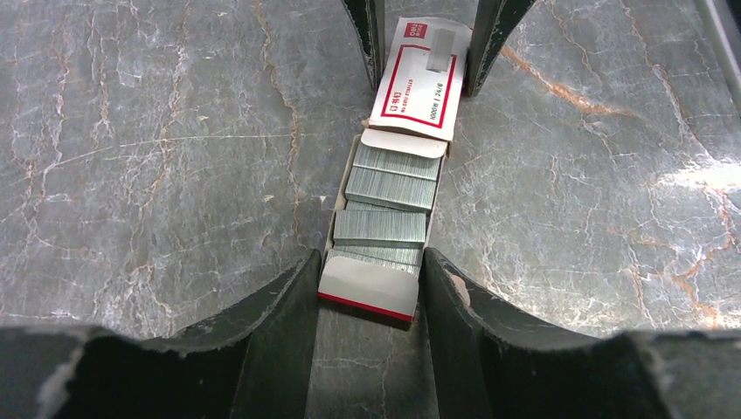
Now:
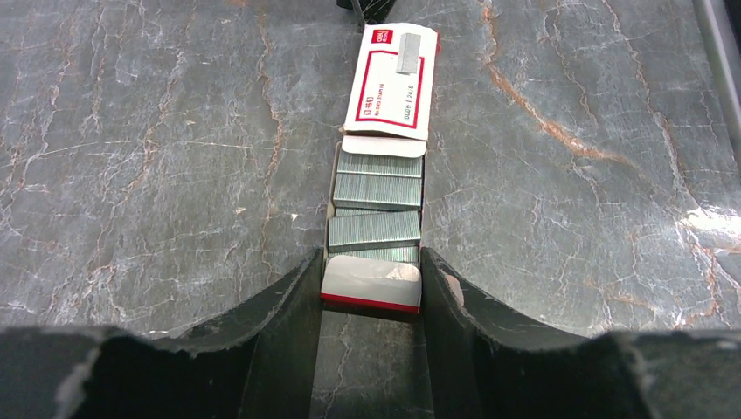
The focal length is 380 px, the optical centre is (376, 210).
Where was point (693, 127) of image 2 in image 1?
[691, 76]
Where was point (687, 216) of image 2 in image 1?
[695, 159]
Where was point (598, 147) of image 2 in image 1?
[604, 103]
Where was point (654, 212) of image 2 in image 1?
[665, 159]
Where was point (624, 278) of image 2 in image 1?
[644, 223]
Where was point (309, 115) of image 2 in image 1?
[322, 99]
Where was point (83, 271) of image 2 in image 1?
[121, 273]
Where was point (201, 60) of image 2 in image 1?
[204, 55]
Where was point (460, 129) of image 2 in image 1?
[471, 99]
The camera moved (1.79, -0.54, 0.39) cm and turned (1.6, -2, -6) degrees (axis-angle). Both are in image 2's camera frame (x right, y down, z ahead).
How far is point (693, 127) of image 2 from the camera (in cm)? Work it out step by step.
Match in image 1: (691, 76)
Lens distortion: small
Corrected for the turn = (691, 76) rotated by (-1.6, 2, 6) degrees = (723, 119)
Disparity in x = 723 - 693 = 30 px
Pixels from centre = 723 - 376 = 347 px
Depth = (focal length * move right - pixels from centre * move ahead) / disparity = (380 * 1.79 - 347 * 0.39) / 30 = (680.2 - 135.33) / 30 = 544.87 / 30 = 18.2 cm
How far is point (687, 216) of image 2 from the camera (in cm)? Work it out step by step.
Match in image 1: (695, 159)
Lens distortion: small
Corrected for the turn = (695, 159) rotated by (-1.6, 2, 6) degrees = (721, 204)
Disparity in x = 721 - 687 = 34 px
Pixels from centre = 721 - 376 = 345 px
Depth = (focal length * move right - pixels from centre * move ahead) / disparity = (380 * 1.79 - 345 * 0.39) / 34 = (680.2 - 134.55) / 34 = 545.65 / 34 = 16.0 cm
